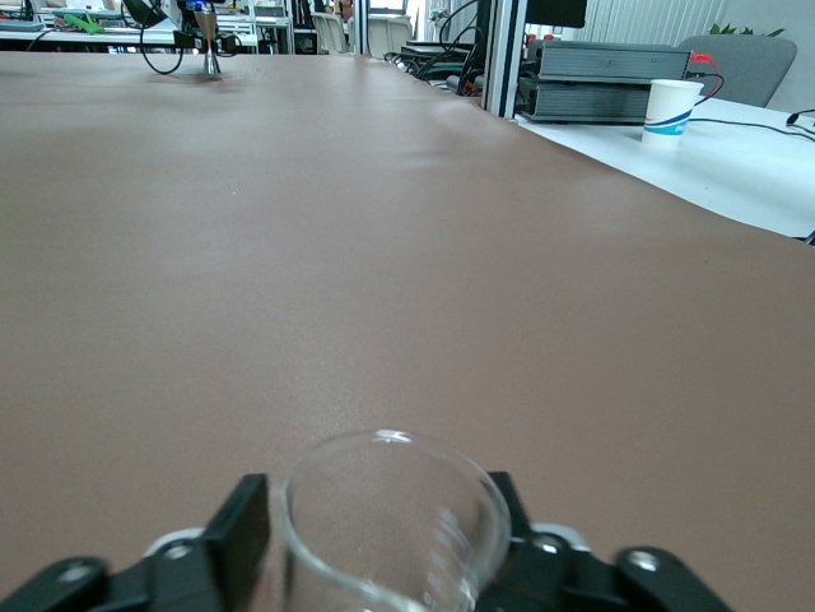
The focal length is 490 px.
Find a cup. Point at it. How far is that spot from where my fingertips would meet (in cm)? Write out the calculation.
Where the fingertips would meet: at (377, 487), depth ≈ 16.4 cm
Cup: at (671, 98), depth ≈ 68.7 cm
Ahead = object depth - fingertip depth = 68.7 - 16.4 = 52.3 cm
Right of the fingertips ≈ 37.9 cm
Down from the fingertips ≈ -35.4 cm
Straight-line distance = sqrt(ahead^2 + right^2 + down^2) = sqrt(52.3^2 + 37.9^2 + (-35.4)^2) = 73.7 cm
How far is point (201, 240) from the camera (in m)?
0.36
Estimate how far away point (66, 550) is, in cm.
15.7
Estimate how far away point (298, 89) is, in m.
1.01
